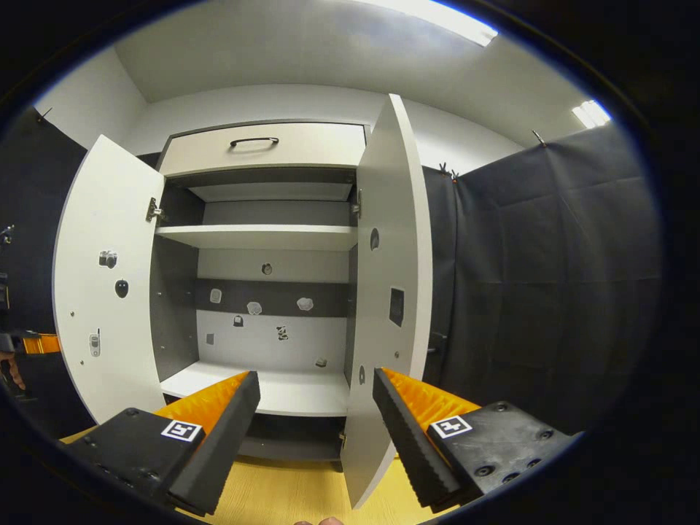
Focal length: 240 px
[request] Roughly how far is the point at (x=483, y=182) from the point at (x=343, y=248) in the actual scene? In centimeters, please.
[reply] Somewhere around 91.6 centimeters.
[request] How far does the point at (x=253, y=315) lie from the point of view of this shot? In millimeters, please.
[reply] 639 millimeters, roughly.
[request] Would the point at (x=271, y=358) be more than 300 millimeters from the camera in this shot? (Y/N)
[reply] Y
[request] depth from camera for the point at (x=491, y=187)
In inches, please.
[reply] About 37.9 inches.
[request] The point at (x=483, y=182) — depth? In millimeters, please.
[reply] Approximately 1012 millimeters.
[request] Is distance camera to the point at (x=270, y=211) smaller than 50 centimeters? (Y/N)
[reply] N
